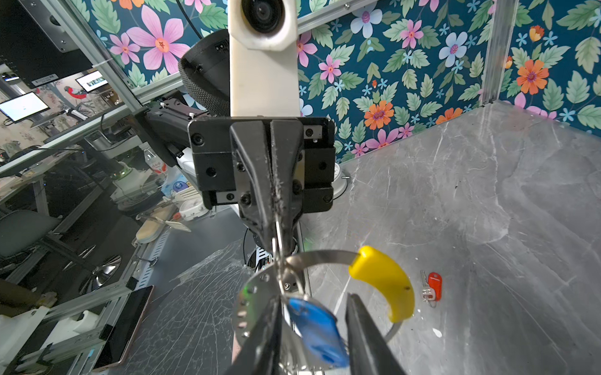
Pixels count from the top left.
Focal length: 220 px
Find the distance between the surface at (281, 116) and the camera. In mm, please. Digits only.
156

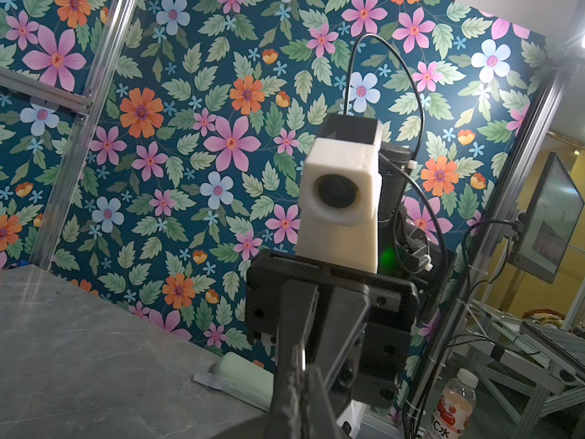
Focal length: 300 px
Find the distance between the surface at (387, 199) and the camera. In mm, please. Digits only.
244

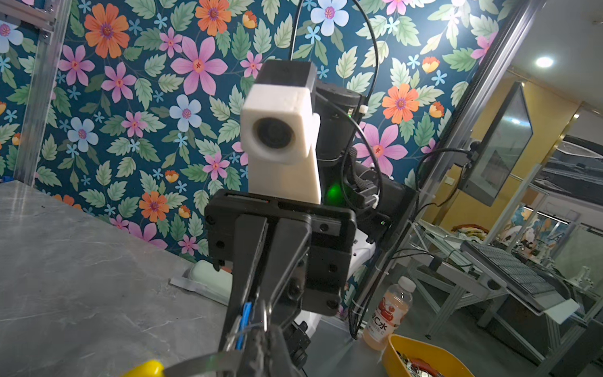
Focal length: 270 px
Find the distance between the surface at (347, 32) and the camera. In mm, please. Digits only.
653

